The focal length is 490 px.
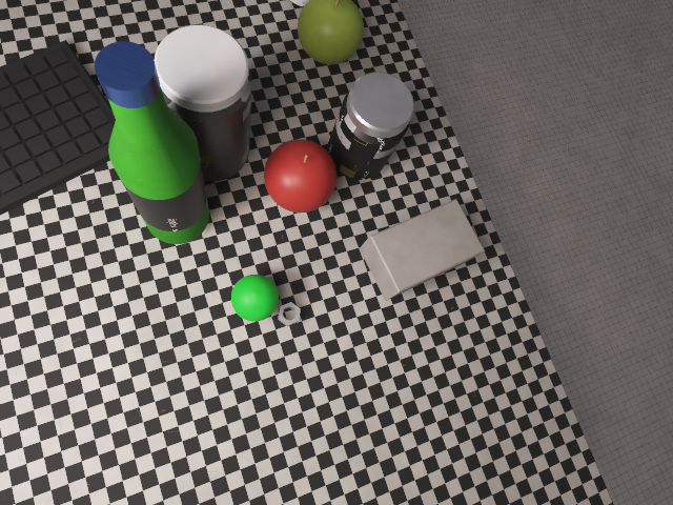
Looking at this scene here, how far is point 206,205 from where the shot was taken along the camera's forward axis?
17.61 inches

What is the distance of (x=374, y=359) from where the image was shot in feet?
1.559

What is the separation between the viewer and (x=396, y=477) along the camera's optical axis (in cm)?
45.0

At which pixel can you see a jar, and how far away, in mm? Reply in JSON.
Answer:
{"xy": [209, 94], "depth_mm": 361}

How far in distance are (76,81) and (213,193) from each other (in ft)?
0.552

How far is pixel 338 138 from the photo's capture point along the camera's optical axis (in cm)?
47.2

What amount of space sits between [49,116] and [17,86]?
0.042 metres

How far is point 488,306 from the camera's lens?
1.681 feet

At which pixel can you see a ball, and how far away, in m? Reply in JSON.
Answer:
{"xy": [255, 298], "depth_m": 0.427}

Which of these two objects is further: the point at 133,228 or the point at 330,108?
the point at 330,108

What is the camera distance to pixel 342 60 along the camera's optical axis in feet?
1.738

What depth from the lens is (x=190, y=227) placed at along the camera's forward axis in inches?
17.31

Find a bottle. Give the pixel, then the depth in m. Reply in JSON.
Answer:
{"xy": [153, 146], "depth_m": 0.310}

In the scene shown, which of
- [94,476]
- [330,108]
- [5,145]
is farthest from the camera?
[330,108]

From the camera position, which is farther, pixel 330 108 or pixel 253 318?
pixel 330 108

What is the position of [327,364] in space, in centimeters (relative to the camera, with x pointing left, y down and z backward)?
(0.8, 10.6, -46.6)

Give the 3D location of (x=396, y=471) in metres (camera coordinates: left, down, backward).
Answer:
(-0.055, 0.201, -0.451)

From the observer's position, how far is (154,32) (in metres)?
0.524

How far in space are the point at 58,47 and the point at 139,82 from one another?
1.003 feet

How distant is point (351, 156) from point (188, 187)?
17.1cm
